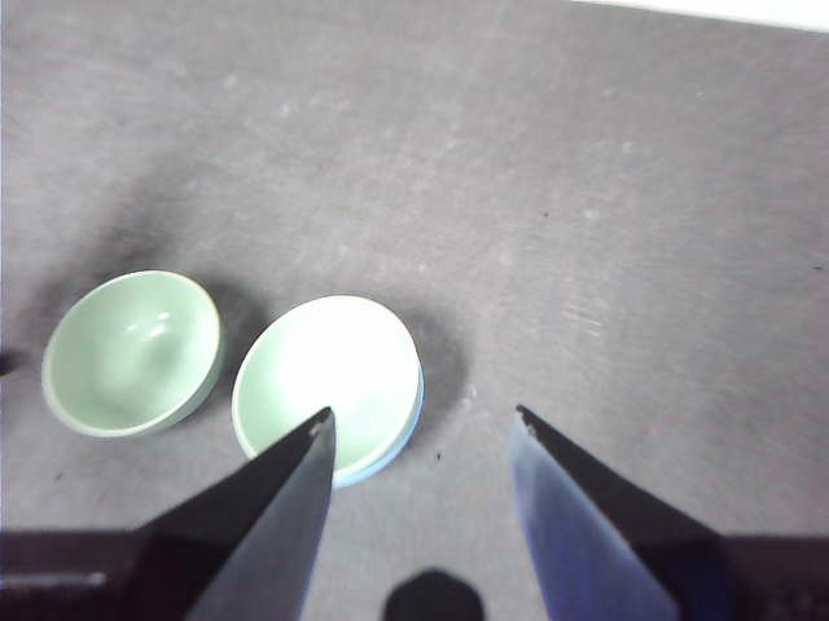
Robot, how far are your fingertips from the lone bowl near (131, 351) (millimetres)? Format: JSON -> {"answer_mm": 437}
